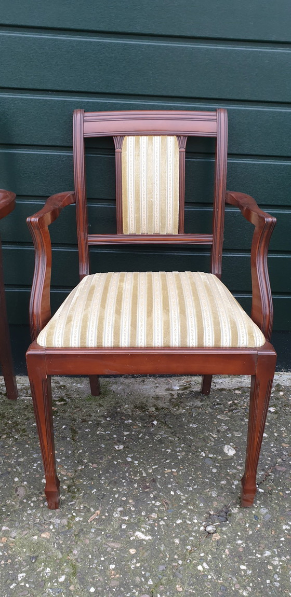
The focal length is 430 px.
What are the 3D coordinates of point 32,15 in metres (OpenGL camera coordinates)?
(-0.41, 1.02, -1.57)

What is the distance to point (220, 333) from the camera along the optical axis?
115cm

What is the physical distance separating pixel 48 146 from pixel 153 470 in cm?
129

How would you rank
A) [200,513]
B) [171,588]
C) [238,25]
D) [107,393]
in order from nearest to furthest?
[171,588], [200,513], [238,25], [107,393]

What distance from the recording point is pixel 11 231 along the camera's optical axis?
1862mm

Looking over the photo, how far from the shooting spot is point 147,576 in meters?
1.15

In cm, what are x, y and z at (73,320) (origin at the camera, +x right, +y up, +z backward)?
(-20, -6, -117)

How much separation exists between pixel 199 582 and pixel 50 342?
0.74 metres

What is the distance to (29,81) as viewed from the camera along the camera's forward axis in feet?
5.38

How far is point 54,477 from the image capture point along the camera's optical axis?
1.30 m

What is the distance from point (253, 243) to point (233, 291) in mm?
769

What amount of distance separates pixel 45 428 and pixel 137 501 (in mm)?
394

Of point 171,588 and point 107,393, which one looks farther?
point 107,393

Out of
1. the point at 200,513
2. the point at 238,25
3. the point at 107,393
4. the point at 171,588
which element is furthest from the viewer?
the point at 107,393

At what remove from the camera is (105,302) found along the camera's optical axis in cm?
124

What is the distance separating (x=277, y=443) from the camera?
1.62 m

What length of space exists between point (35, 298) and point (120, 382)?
35.1 inches

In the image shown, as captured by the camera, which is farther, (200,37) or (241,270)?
(241,270)

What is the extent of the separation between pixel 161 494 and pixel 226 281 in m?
0.97

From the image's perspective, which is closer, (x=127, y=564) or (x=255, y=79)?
(x=127, y=564)

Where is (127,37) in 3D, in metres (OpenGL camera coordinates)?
(-0.07, 0.97, -1.61)

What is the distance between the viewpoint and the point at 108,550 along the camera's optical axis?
3.98ft

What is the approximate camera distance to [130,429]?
5.53 ft
